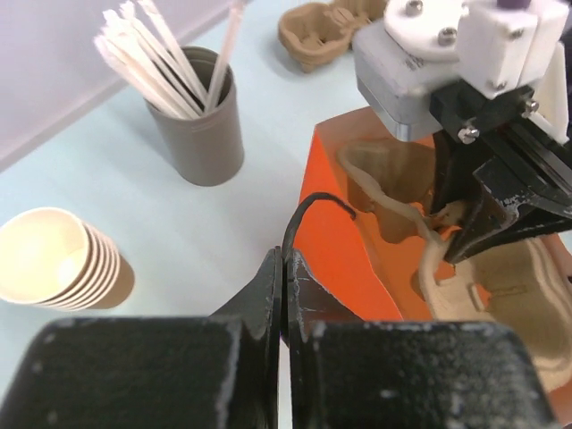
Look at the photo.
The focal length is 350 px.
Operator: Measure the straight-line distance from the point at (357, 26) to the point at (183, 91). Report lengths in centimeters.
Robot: Approx. 32 centimeters.
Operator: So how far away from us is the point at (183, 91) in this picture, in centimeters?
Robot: Approx. 43 centimeters.
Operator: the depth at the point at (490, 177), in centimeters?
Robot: Approx. 14 centimeters.
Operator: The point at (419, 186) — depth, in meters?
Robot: Approx. 0.30 meters.
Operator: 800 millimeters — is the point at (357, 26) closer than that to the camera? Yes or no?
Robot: Yes.
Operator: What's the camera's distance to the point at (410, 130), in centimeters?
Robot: Approx. 11 centimeters.
